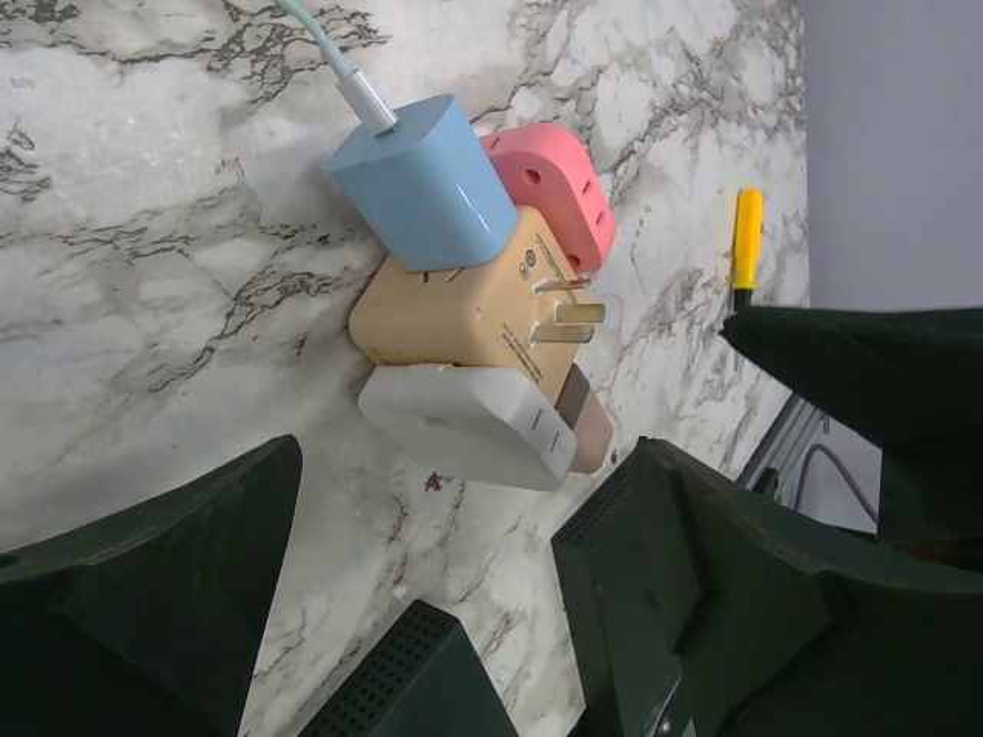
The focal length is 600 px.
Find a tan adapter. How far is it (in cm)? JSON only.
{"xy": [519, 313], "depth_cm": 19.0}
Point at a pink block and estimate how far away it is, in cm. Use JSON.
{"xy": [541, 161], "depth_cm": 18.8}
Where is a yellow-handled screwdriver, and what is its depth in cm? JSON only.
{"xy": [748, 223], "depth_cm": 48.5}
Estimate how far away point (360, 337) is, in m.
0.204
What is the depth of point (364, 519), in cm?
22.7
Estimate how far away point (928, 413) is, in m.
0.187
